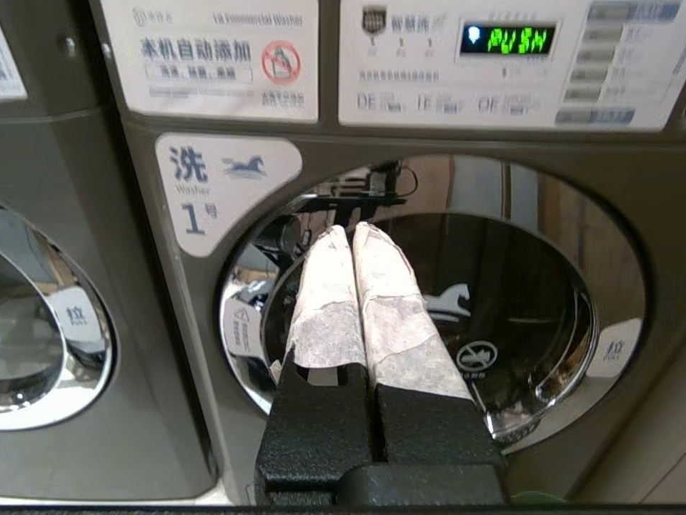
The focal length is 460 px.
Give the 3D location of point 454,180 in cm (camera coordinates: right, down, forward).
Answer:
(11.1, -7.6, 47.6)

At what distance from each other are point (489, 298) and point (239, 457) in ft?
1.80

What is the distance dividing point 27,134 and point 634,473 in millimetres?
1037

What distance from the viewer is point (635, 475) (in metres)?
0.83

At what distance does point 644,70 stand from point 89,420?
36.10 inches

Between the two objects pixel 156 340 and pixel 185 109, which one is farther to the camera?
pixel 156 340

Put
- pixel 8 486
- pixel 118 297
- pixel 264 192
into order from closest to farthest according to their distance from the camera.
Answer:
pixel 264 192 → pixel 118 297 → pixel 8 486

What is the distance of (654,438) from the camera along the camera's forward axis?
0.76m

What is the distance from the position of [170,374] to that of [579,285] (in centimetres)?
62.3

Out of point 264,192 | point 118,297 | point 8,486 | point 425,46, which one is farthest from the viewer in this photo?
point 8,486

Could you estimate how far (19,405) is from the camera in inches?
29.88

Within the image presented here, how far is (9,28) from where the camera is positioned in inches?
16.45

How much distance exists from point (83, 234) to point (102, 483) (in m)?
0.66

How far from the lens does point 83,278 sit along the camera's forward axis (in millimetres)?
612

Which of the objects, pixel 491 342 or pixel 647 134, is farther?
pixel 491 342

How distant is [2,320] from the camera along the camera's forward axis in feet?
2.17

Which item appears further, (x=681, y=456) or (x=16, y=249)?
(x=681, y=456)

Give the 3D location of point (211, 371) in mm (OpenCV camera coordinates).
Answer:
(-198, 172, 699)

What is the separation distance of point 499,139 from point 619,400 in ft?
1.57

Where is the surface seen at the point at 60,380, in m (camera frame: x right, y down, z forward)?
(-0.455, 0.199, 0.726)

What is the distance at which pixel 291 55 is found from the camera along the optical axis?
15.75 inches

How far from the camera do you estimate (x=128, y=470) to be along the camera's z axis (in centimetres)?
92.0

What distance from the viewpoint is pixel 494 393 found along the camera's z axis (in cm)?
70.4
